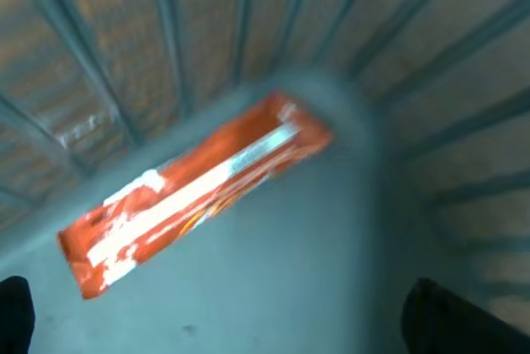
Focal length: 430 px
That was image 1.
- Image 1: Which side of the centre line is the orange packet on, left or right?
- left
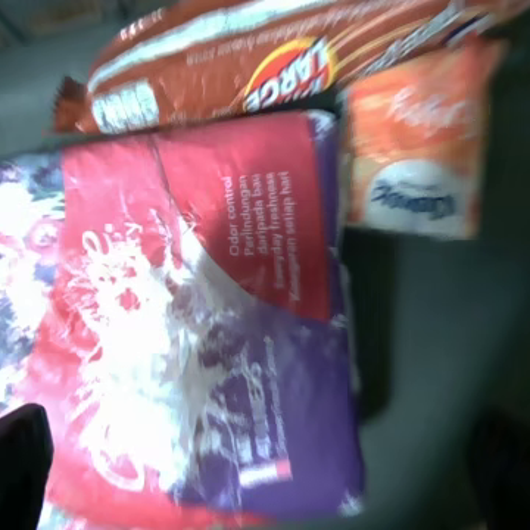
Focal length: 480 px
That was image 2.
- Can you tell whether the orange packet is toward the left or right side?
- right
